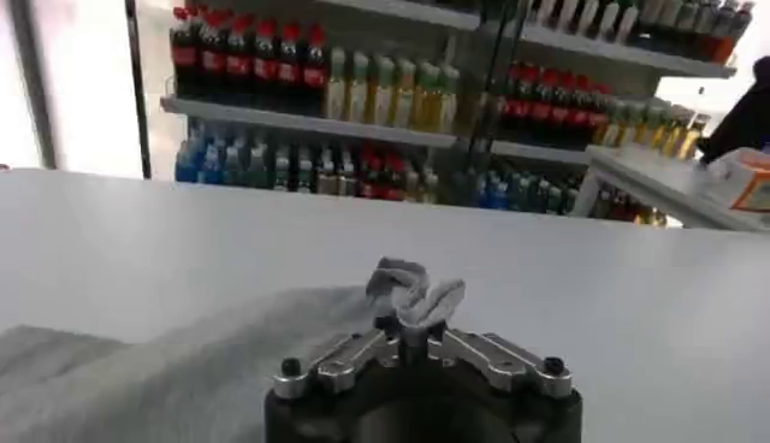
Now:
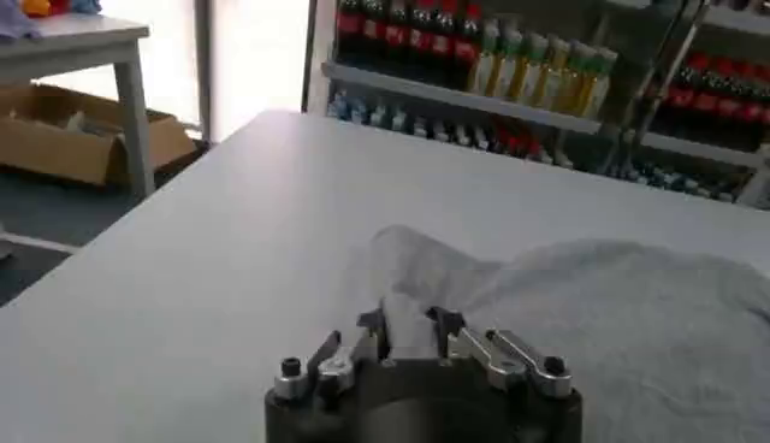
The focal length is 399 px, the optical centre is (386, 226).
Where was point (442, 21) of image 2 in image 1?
[285, 49]
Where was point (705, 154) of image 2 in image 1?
[550, 157]
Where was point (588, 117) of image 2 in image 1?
[443, 132]
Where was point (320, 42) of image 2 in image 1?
[155, 77]
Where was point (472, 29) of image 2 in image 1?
[317, 55]
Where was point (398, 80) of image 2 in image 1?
[247, 111]
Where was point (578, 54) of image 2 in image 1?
[423, 74]
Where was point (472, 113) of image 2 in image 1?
[334, 137]
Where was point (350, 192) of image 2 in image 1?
[48, 272]
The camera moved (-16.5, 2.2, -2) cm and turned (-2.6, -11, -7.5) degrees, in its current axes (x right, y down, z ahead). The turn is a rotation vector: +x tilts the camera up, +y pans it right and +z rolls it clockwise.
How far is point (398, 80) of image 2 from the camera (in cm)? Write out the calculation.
In image 1: (247, 111)
Lens distortion: small
Corrected for the turn = (247, 111) rotated by (2.6, 11, 7.5) degrees = (343, 85)
Disparity in x = 343 − 398 = -55 px
Pixels from centre = 343 − 386 = -43 px
Depth = (focal length × move right − pixels from centre × move ahead) ÷ disparity = (399 × (-16.5) − (-43) × (-2)) ÷ (-55) = (-6583.5 − 86) ÷ (-55) = -6669.5 ÷ (-55) = 121.3 cm
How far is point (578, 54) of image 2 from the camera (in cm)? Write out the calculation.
In image 1: (423, 74)
Lens distortion: small
Corrected for the turn = (423, 74) rotated by (2.6, 11, 7.5) degrees = (526, 58)
Disparity in x = 526 − 578 = -52 px
Pixels from centre = 526 − 386 = 140 px
Depth = (focal length × move right − pixels from centre × move ahead) ÷ disparity = (399 × (-16.5) − 140 × (-2)) ÷ (-52) = (-6583.5 − (-280)) ÷ (-52) = -6303.5 ÷ (-52) = 121.2 cm
